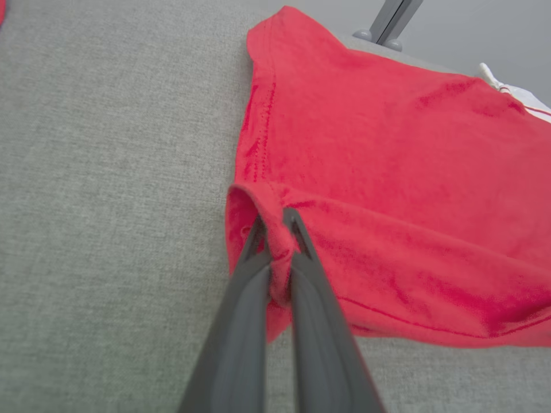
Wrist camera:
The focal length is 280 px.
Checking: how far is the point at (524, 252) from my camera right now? Somewhere near 176 mm.
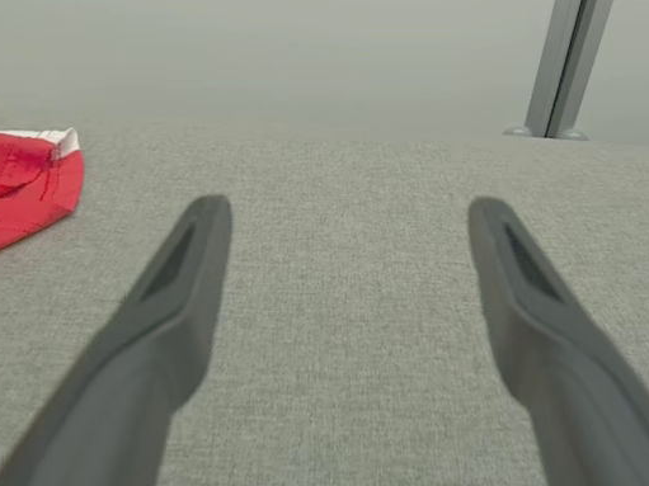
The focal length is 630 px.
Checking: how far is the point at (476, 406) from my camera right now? Somewhere near 235 mm.
